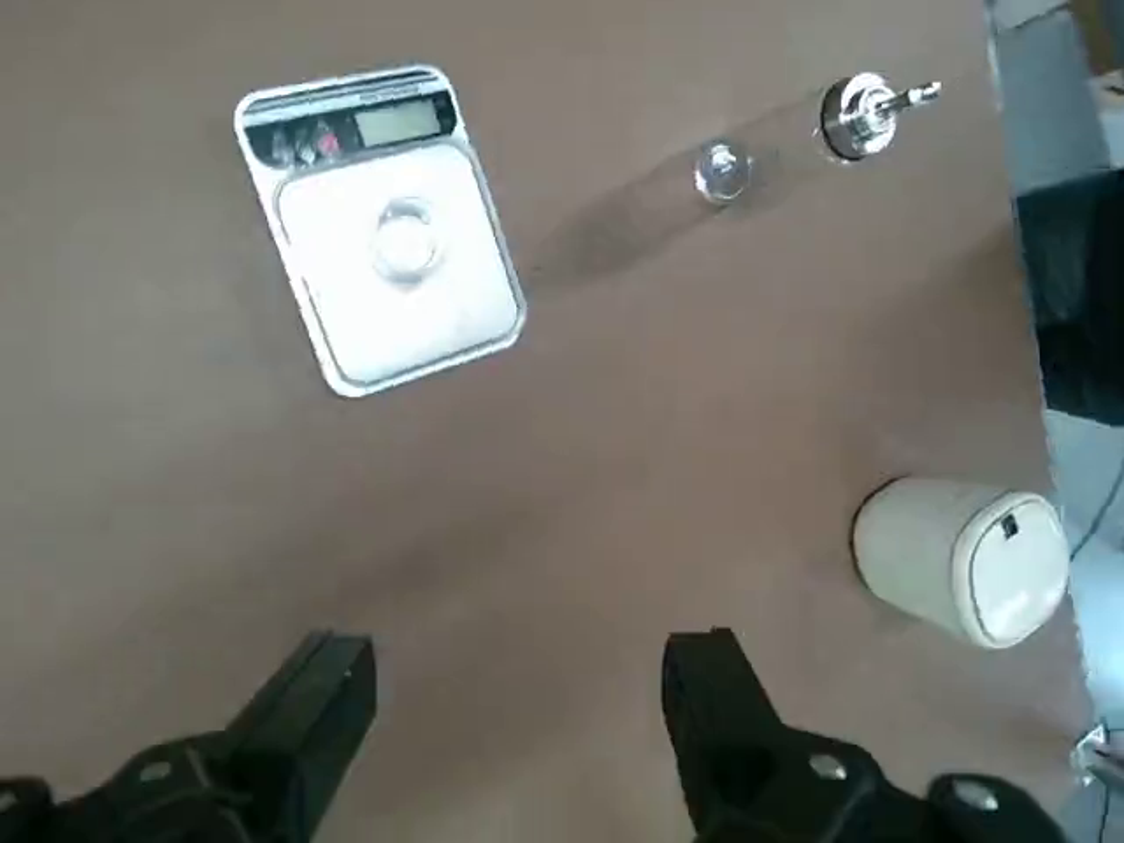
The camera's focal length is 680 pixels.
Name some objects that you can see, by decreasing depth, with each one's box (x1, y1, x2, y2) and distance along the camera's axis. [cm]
white cylindrical container: [854, 478, 1070, 648]; 57.5 cm
white digital scale: [235, 65, 525, 397]; 45.7 cm

